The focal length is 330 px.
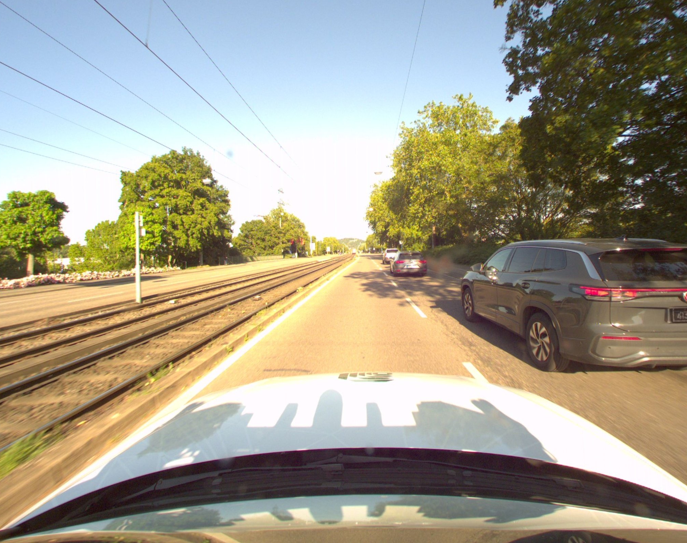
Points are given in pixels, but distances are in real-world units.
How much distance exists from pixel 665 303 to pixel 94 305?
51.6ft

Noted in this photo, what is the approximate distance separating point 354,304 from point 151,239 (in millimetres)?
32841

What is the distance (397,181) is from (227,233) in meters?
24.2

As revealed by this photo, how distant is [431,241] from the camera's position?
4338 centimetres

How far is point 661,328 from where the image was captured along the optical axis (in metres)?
2.64

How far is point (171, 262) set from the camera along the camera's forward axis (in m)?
48.1

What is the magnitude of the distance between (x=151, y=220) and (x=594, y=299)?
132 ft

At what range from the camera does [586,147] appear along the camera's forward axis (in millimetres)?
7064

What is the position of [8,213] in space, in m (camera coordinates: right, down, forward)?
(-21.81, -3.83, 22.61)

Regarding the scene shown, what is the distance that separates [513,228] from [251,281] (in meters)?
17.2

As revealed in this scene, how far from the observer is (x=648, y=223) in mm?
9503

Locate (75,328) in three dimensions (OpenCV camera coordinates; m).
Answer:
(-6.87, 1.41, 9.01)

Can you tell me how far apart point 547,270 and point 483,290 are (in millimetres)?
1849

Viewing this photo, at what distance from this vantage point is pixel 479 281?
19.7 ft

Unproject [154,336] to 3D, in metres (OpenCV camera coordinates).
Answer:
(-4.05, 1.36, 7.47)

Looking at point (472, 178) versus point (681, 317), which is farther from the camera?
point (472, 178)

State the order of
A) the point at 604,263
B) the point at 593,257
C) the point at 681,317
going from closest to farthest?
the point at 681,317, the point at 604,263, the point at 593,257

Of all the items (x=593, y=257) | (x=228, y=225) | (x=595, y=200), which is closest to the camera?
(x=593, y=257)

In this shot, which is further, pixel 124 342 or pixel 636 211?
pixel 636 211

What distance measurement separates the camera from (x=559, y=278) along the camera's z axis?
3733mm

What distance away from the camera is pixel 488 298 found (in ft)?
18.6

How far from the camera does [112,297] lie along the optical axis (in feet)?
50.3

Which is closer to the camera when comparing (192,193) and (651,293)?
(651,293)
